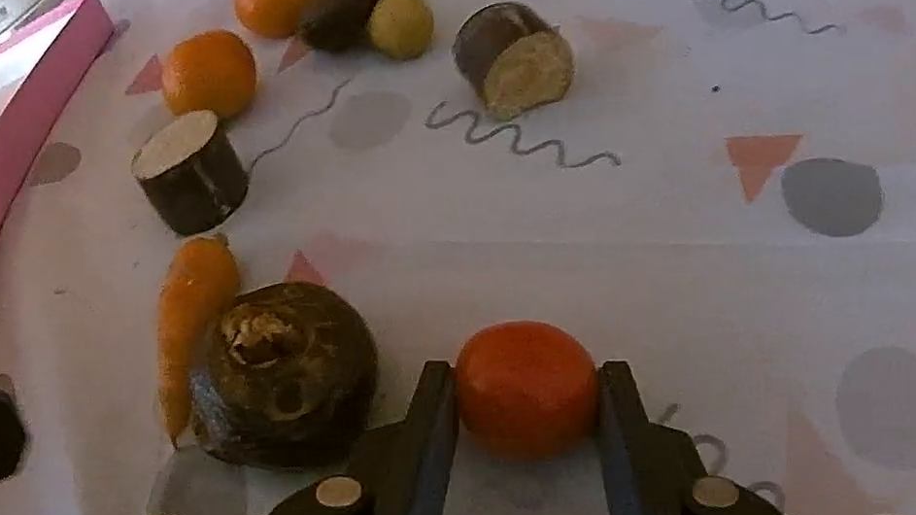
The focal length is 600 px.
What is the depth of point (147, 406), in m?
0.136
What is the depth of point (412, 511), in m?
0.076
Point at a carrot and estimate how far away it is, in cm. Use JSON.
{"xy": [199, 288], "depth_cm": 14.4}
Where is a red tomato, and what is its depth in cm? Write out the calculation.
Position in the image: (524, 380)
Edge pixels: (457, 390), (597, 390)
Size in pixels = 597 - 457 = 140 px
Real size ≈ 2.7 cm
Depth = focal length · real size / size in pixels = 600 · 2.7 / 140 = 11.6 cm
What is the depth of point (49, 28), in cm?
27.8
